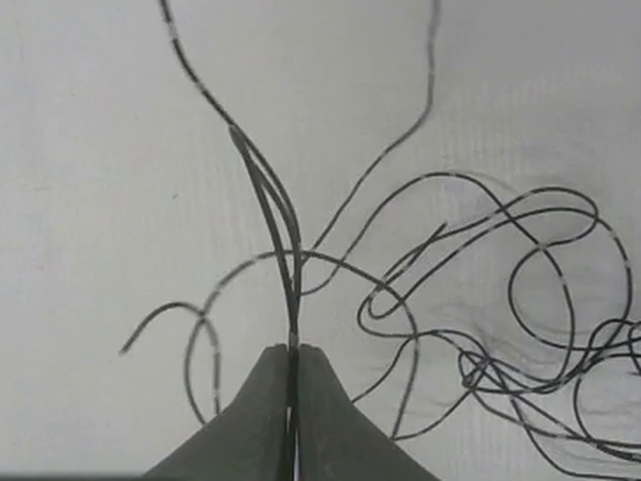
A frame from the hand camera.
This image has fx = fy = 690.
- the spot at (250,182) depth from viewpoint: 31 centimetres
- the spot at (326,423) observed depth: 10 centimetres
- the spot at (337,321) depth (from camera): 31 centimetres
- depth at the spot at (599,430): 27 centimetres
